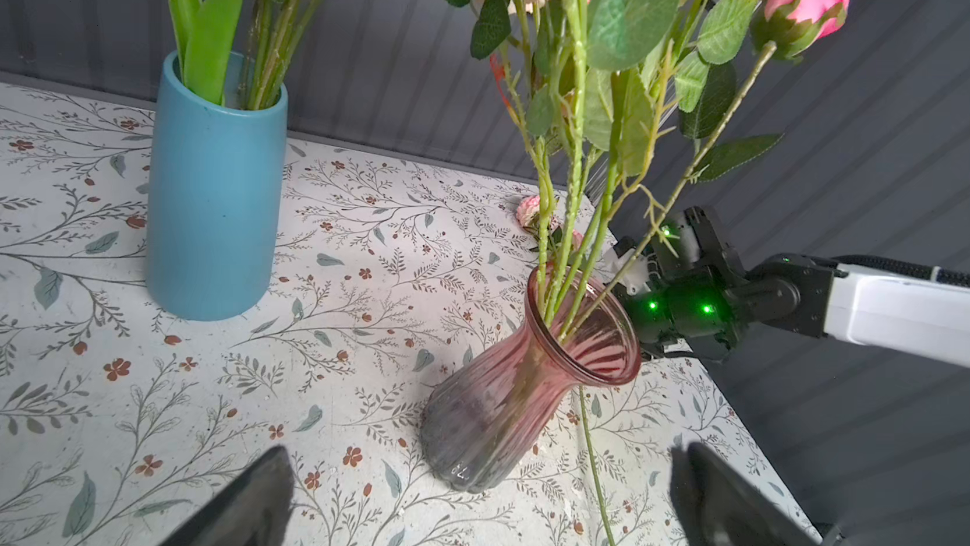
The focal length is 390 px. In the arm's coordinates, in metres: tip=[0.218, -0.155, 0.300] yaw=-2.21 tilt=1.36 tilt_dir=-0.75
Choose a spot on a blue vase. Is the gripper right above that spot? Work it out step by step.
Blue vase: at (218, 155)
Going straight down, the gripper lands: below the picture
Offset right in the picture ~ -0.142 m
Offset up in the picture ~ 0.195 m
Picture right, in the arm's axes = (cos(yaw), sin(yaw)) = (cos(-2.21), sin(-2.21)) = (-0.597, -0.803)
Picture up, in the arm's axes = (-sin(yaw), cos(yaw)) = (0.803, -0.597)
Move = offset right * picture right + offset up * picture up = -0.142 * (-0.597, -0.803) + 0.195 * (0.803, -0.597) = (0.241, -0.002) m
Target = tip + move = (0.218, -0.155) + (0.241, -0.002) = (0.459, -0.157) m
Distance to move = sqrt(0.241**2 + (-0.002)**2) = 0.241 m
Lined up (within 0.02 m)? 0.241 >= 0.02, so no
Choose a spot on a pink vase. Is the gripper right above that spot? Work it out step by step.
Pink vase: at (490, 408)
Going straight down, the gripper lands: below the picture
Offset right in the picture ~ 0.097 m
Offset up in the picture ~ 0.122 m
Picture right, in the arm's axes = (cos(yaw), sin(yaw)) = (cos(-2.21), sin(-2.21)) = (-0.597, -0.803)
Picture up, in the arm's axes = (-sin(yaw), cos(yaw)) = (0.803, -0.597)
Move = offset right * picture right + offset up * picture up = 0.097 * (-0.597, -0.803) + 0.122 * (0.803, -0.597) = (0.040, -0.151) m
Target = tip + move = (0.218, -0.155) + (0.040, -0.151) = (0.258, -0.306) m
Distance to move = sqrt(0.040**2 + (-0.151)**2) = 0.156 m
Lined up (within 0.02 m)? 0.156 >= 0.02, so no
